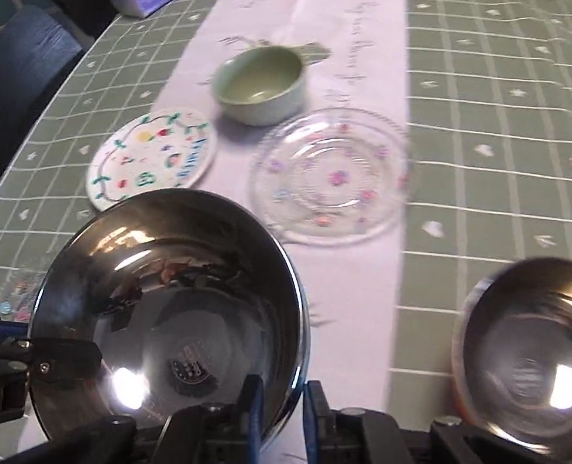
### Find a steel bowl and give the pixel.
[174, 312]

